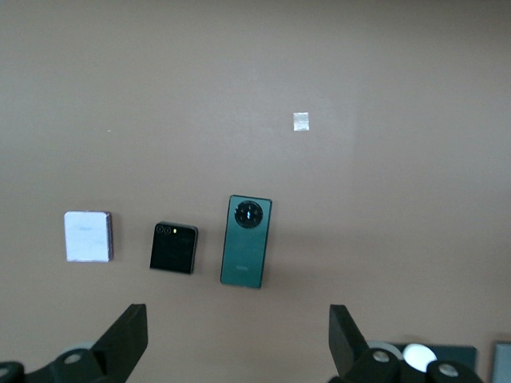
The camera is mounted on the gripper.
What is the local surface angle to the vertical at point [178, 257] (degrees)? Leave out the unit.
89
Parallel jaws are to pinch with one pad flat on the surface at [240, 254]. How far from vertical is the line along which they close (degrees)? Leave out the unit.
2
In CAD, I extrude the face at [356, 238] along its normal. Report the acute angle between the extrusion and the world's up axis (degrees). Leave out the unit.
0
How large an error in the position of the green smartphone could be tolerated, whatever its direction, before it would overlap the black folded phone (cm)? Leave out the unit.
4.5
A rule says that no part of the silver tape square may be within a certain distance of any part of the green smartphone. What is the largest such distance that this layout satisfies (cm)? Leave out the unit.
12.2
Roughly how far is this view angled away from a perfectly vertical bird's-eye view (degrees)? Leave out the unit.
5
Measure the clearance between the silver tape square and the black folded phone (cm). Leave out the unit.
23.3
